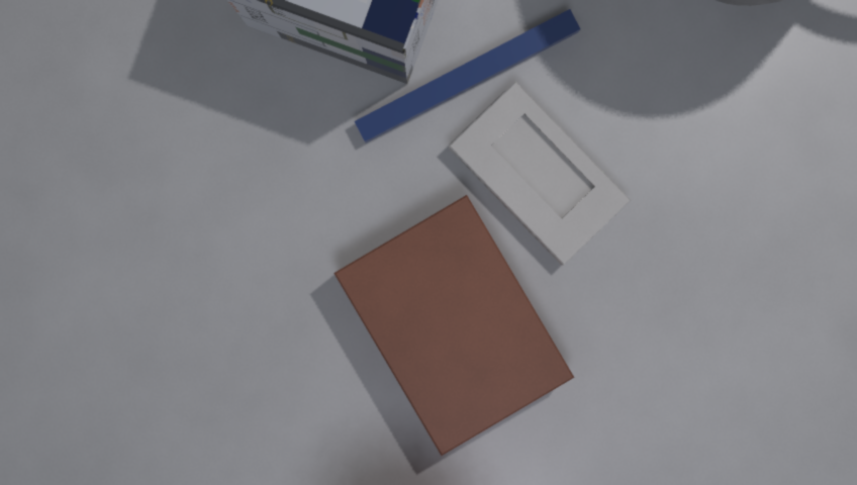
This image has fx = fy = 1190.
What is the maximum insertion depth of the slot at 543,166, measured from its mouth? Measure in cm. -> 0.3 centimeters
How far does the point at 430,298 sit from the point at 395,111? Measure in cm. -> 8.1 centimeters
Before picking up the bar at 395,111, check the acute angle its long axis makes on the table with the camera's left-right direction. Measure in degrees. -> 28 deg
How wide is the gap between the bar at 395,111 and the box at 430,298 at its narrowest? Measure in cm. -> 4.0 centimeters
